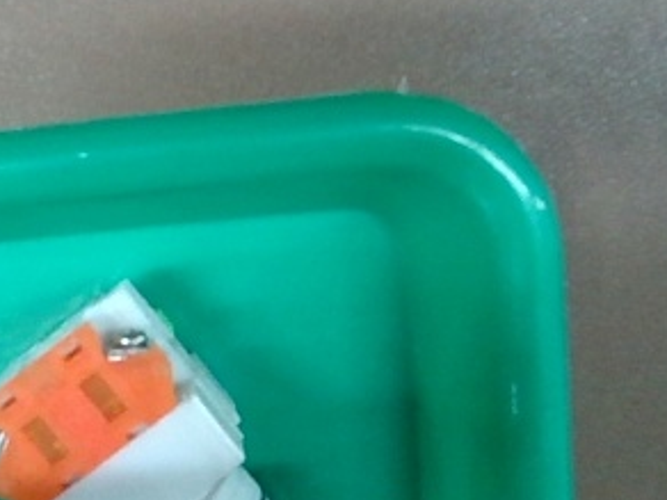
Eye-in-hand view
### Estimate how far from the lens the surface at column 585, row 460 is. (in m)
Close to 0.189m.

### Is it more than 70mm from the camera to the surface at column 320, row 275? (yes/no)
yes

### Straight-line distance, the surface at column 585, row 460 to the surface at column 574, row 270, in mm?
They're about 39mm apart.

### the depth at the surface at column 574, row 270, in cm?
18.2cm.

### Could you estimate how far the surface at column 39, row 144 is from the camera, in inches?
About 5.4in from the camera.

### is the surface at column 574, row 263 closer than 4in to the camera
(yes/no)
no

